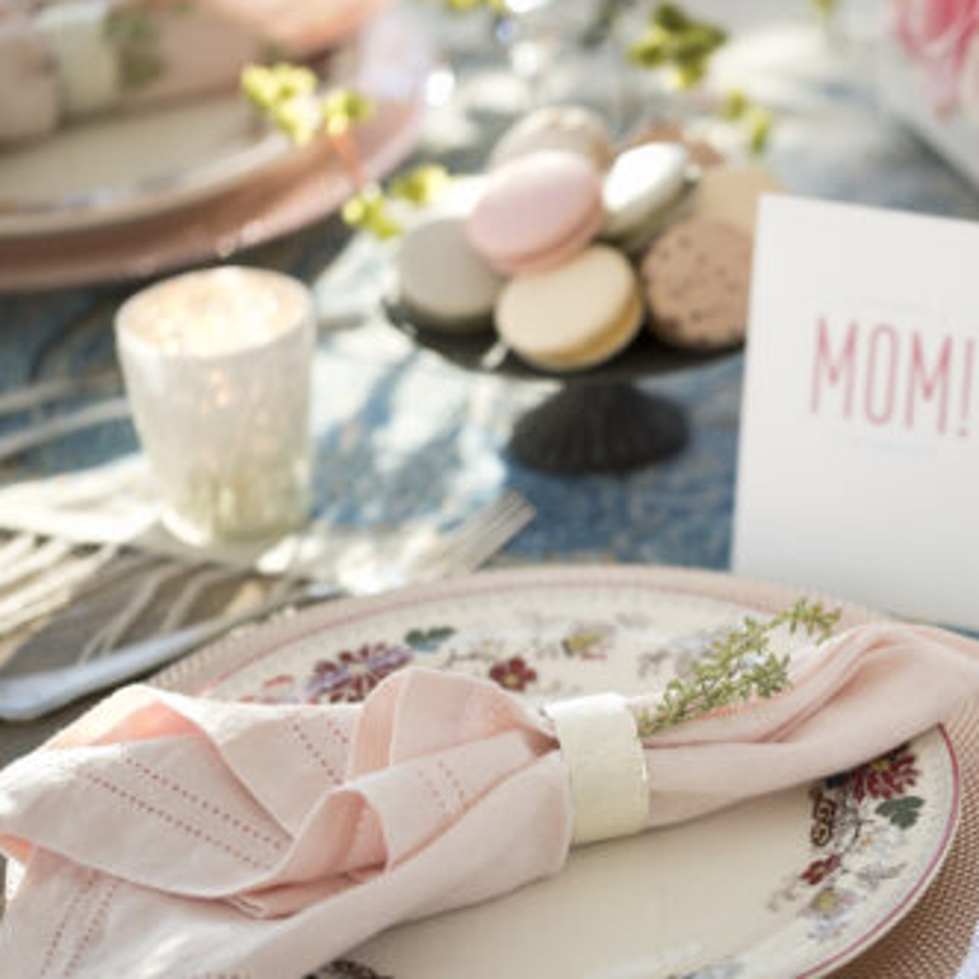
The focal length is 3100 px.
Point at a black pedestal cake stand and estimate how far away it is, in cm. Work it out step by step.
Position in the image: (579, 402)
Endpoints: (387, 316), (685, 431)
Size in pixels = sqrt((685 - 387)**2 + (431 - 316)**2) = 319 px
True size ~ 11.5 cm
Distance from the camera = focal length * true size / size in pixels = 3100 * 11.5 / 319 = 111.8 cm
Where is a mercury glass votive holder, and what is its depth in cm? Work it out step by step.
Position in the image: (222, 399)
Endpoints: (207, 269), (237, 538)
Size in pixels = sqrt((237 - 207)**2 + (538 - 269)**2) = 271 px
True size ~ 9.1 cm
Distance from the camera = focal length * true size / size in pixels = 3100 * 9.1 / 271 = 104.1 cm
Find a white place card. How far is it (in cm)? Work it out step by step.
Position in the image: (889, 408)
Endpoints: (883, 210), (894, 611)
Size in pixels = sqrt((894 - 883)**2 + (611 - 210)**2) = 401 px
True size ~ 12.8 cm
Distance from the camera = focal length * true size / size in pixels = 3100 * 12.8 / 401 = 99.0 cm
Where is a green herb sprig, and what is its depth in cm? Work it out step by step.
Position in the image: (735, 667)
Endpoints: (638, 729), (838, 611)
Size in pixels = sqrt((838 - 638)**2 + (729 - 611)**2) = 232 px
True size ~ 6.4 cm
Distance from the camera = focal length * true size / size in pixels = 3100 * 6.4 / 232 = 85.5 cm
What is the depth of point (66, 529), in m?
1.068
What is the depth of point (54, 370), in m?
1.188
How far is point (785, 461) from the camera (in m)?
1.010
